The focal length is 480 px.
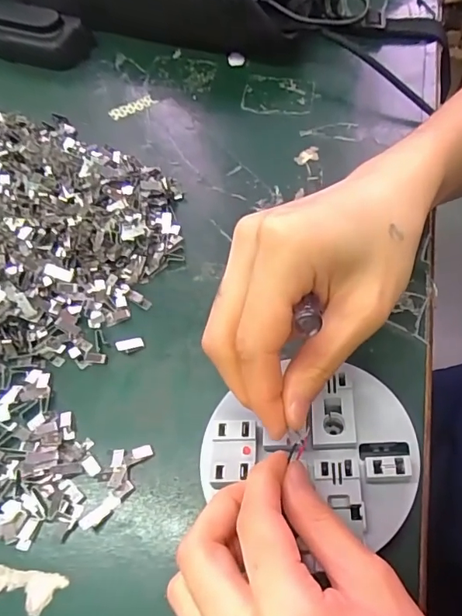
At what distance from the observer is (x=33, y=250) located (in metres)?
0.314

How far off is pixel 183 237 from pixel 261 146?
0.101m

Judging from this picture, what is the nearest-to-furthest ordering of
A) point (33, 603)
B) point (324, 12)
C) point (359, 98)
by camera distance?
point (33, 603), point (359, 98), point (324, 12)

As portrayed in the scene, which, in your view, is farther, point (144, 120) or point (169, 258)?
point (144, 120)

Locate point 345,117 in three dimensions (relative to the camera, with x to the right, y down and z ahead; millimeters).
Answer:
(93, -148, 377)

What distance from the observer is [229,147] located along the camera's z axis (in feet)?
1.210

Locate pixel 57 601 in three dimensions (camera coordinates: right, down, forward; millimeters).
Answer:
(-74, 131, 220)

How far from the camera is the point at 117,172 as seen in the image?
0.350m

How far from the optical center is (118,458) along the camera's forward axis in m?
0.249

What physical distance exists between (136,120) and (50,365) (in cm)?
21.0

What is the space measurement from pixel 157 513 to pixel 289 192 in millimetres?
222

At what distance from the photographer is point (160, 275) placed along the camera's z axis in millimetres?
313

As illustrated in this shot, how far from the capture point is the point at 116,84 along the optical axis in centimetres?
42.4

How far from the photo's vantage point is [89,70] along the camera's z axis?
44.4 centimetres

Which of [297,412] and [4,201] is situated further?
[4,201]

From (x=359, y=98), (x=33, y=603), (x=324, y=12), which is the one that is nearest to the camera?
(x=33, y=603)

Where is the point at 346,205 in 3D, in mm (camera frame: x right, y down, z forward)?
(46, -39, 185)

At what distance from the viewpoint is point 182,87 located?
1.369 feet

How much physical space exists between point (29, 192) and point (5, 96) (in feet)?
0.577

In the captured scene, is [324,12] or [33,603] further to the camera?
[324,12]

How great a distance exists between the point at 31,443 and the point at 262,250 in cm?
16.6

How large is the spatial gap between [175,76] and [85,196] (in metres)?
0.160

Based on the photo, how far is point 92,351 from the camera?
11.38 inches
